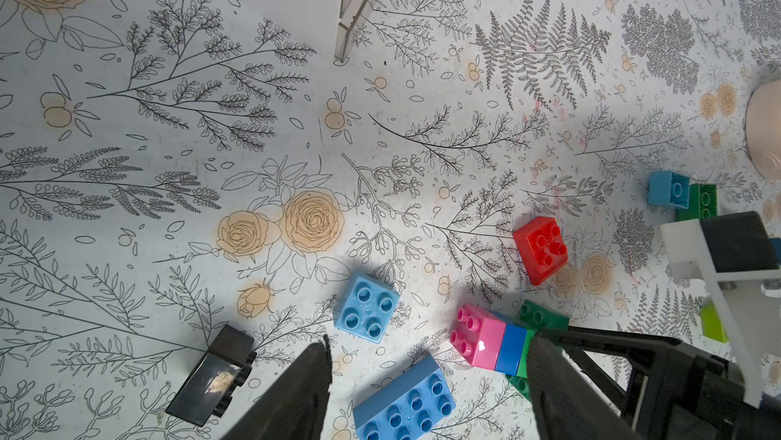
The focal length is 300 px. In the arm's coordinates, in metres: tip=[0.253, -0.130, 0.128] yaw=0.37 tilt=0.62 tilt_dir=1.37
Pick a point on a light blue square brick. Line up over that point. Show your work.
Light blue square brick: pixel (367, 308)
Going straight down, the gripper lands at: (367, 276)
Error right in the picture ≈ 0.000 m
Error up in the picture ≈ -0.019 m
Picture right, in the arm's axes = (cos(yaw), sin(yaw)) = (cos(0.37), sin(0.37)) = (0.932, 0.362)
Picture up, in the arm's axes = (-sin(yaw), cos(yaw)) = (-0.362, 0.932)
Move = error right · picture right + error up · picture up = 0.000 · (0.932, 0.362) + (-0.019) · (-0.362, 0.932) = (0.007, -0.018) m
New position = tip + move = (0.253, -0.130) + (0.007, -0.018) = (0.260, -0.148) m
Distance to move = √(0.007² + (-0.018)²) = 0.019 m
Lined up before the move (within 0.02 m)? 0.019 < 0.02, so yes
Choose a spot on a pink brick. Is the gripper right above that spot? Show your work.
Pink brick: pixel (476, 337)
Going straight down, the gripper lands at: (367, 276)
Error right in the picture ≈ 0.074 m
Error up in the picture ≈ -0.044 m
Picture right, in the arm's axes = (cos(yaw), sin(yaw)) = (cos(0.37), sin(0.37)) = (0.932, 0.362)
Picture up, in the arm's axes = (-sin(yaw), cos(yaw)) = (-0.362, 0.932)
Move = error right · picture right + error up · picture up = 0.074 · (0.932, 0.362) + (-0.044) · (-0.362, 0.932) = (0.085, -0.014) m
New position = tip + move = (0.253, -0.130) + (0.085, -0.014) = (0.338, -0.144) m
Distance to move = √(0.085² + (-0.014)²) = 0.086 m
Lined up (within 0.02 m)? 0.086 ≥ 0.02, so no
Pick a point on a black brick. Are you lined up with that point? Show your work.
Black brick: pixel (213, 375)
Going straight down, the gripper lands at: (367, 276)
Error right in the picture ≈ -0.080 m
Error up in the picture ≈ -0.038 m
Picture right, in the arm's axes = (cos(yaw), sin(yaw)) = (cos(0.37), sin(0.37)) = (0.932, 0.362)
Picture up, in the arm's axes = (-sin(yaw), cos(yaw)) = (-0.362, 0.932)
Move = error right · picture right + error up · picture up = -0.080 · (0.932, 0.362) + (-0.038) · (-0.362, 0.932) = (-0.061, -0.064) m
New position = tip + move = (0.253, -0.130) + (-0.061, -0.064) = (0.192, -0.194) m
Distance to move = √((-0.061)² + (-0.064)²) = 0.088 m
Lined up (within 0.02 m)? 0.088 ≥ 0.02, so no
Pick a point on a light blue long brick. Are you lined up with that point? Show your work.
Light blue long brick: pixel (404, 403)
Going straight down, the gripper lands at: (367, 276)
Error right in the picture ≈ 0.026 m
Error up in the picture ≈ -0.081 m
Picture right, in the arm's axes = (cos(yaw), sin(yaw)) = (cos(0.37), sin(0.37)) = (0.932, 0.362)
Picture up, in the arm's axes = (-sin(yaw), cos(yaw)) = (-0.362, 0.932)
Move = error right · picture right + error up · picture up = 0.026 · (0.932, 0.362) + (-0.081) · (-0.362, 0.932) = (0.054, -0.066) m
New position = tip + move = (0.253, -0.130) + (0.054, -0.066) = (0.307, -0.196) m
Distance to move = √(0.054² + (-0.066)²) = 0.085 m
Lined up (within 0.02 m)? 0.085 ≥ 0.02, so no
